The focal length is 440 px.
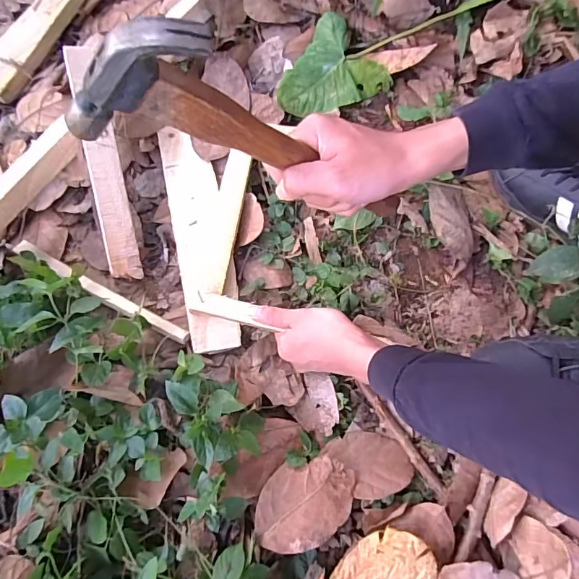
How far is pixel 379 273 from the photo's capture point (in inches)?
22.07

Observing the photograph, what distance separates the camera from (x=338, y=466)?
463 mm

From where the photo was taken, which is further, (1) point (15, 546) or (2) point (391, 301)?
(2) point (391, 301)

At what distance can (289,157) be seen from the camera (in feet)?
1.04

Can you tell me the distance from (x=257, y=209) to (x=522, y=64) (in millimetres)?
370

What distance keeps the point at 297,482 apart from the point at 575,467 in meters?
0.27

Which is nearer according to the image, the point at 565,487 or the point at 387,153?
the point at 565,487

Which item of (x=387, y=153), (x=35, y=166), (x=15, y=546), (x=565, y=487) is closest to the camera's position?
(x=565, y=487)

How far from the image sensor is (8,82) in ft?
2.08

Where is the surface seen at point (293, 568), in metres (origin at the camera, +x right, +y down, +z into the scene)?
(0.004, 0.279, 0.455)

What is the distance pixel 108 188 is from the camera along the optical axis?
0.54 meters

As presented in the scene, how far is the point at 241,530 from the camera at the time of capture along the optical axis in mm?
446

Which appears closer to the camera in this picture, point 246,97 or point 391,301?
point 391,301

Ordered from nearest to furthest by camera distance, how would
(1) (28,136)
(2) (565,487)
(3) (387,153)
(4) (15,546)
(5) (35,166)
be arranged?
(2) (565,487), (3) (387,153), (4) (15,546), (5) (35,166), (1) (28,136)

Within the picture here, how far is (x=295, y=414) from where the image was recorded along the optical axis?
497mm

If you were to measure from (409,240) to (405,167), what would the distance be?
24.8 cm

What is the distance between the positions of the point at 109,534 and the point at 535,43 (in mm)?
734

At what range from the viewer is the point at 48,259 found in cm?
53.9

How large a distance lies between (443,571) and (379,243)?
1.141 feet

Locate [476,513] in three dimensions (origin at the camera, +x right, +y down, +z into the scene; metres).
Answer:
(0.185, 0.222, 0.459)

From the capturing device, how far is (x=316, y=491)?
1.494ft

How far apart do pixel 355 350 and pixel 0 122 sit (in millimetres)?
617

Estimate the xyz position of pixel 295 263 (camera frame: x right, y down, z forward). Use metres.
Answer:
(0.007, -0.034, 0.565)
